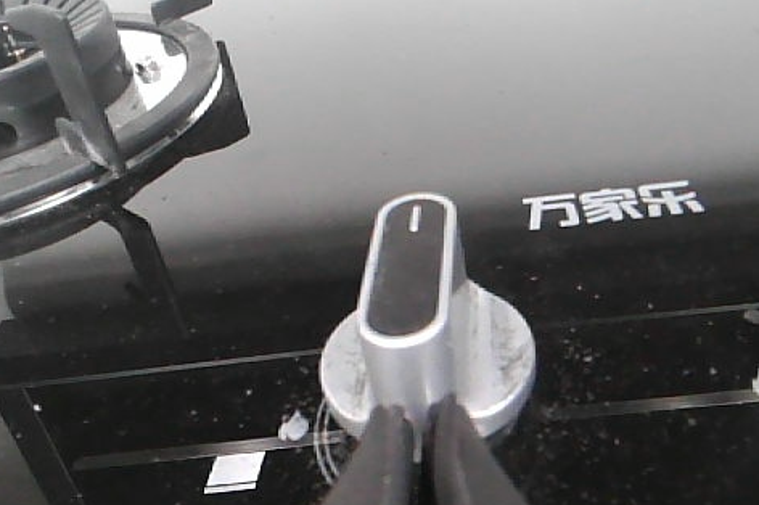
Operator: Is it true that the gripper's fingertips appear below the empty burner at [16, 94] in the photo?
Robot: yes
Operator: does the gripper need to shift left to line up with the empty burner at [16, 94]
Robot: yes
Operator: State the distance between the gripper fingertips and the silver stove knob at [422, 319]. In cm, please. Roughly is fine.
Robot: 2 cm
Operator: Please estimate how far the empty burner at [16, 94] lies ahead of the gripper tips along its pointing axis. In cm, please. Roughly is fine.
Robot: 19 cm
